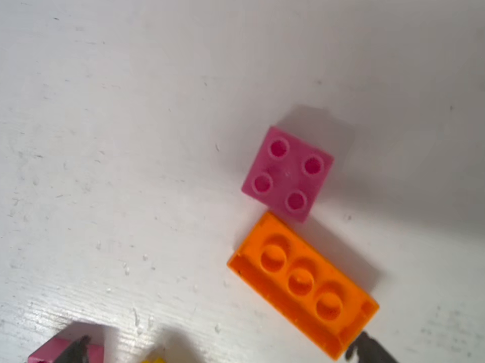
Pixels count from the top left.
The breadth of the pink brick located at column 287, row 173 is about 3 centimetres.
Judging by eye, the pink brick located at column 287, row 173 is 15 centimetres from the camera.
The distance between the lens and the loose orange brick located at column 302, row 284 is 16 centimetres.
A string stretched from the loose orange brick located at column 302, row 284 to the pink brick located at column 287, row 173 would measure 5 centimetres.
